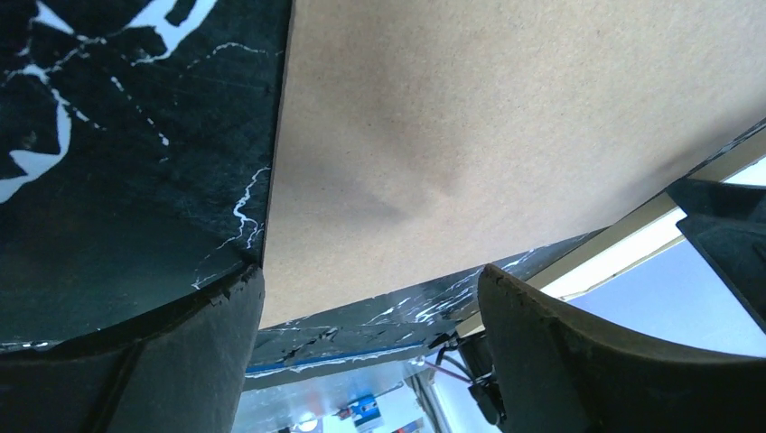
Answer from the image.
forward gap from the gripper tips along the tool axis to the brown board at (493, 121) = 0.022 m.
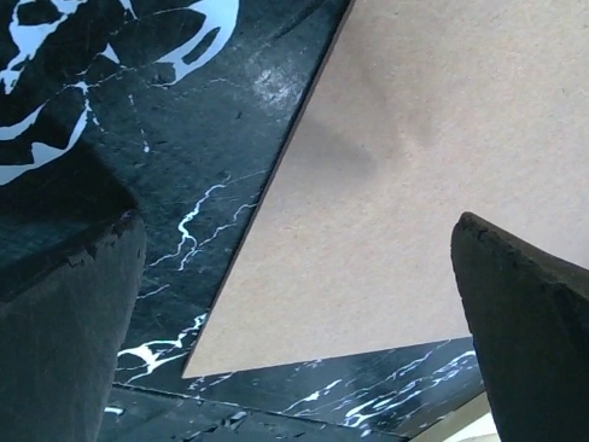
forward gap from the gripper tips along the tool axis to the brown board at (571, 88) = 0.041 m.
